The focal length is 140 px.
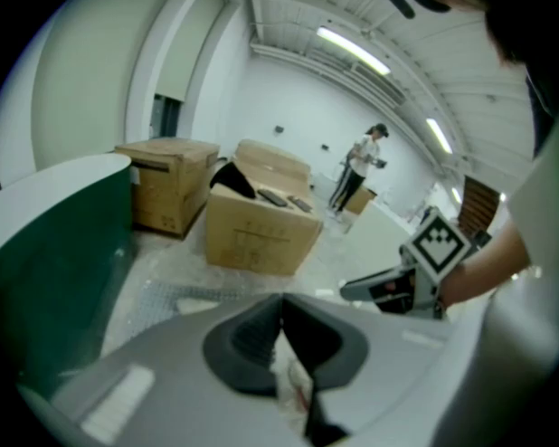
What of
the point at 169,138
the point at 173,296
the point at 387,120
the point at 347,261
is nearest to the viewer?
the point at 173,296

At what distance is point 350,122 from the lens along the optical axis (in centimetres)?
258.7

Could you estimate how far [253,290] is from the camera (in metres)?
0.698

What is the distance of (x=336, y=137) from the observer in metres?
2.799

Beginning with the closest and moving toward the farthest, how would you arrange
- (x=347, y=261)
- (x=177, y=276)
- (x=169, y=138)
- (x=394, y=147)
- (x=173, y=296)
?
1. (x=173, y=296)
2. (x=177, y=276)
3. (x=169, y=138)
4. (x=347, y=261)
5. (x=394, y=147)

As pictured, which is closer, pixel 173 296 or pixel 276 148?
pixel 173 296

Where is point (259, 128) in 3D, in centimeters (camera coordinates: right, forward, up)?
(-44.1, 263.5, 209.0)

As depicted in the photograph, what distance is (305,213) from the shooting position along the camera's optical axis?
64.3cm

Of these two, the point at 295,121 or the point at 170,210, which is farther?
the point at 295,121

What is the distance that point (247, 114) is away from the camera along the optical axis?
96.32 inches

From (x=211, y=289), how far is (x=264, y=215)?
18.27 inches

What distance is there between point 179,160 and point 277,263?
73.7 cm

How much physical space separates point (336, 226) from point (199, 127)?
2391 mm

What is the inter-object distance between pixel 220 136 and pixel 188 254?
265.8 cm

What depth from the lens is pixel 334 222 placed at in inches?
78.60

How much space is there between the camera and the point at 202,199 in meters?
1.019

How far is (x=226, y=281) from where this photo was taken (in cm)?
67.9

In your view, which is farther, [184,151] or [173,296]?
[184,151]

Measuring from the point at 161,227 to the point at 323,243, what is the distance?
4.499 ft

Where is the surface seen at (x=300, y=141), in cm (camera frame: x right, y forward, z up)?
(48.3, 285.0, 187.5)

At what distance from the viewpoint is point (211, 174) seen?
1.066 m

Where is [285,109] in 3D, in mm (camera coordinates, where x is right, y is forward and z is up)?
(126, 2458, 2440)

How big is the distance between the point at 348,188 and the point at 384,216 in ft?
3.572
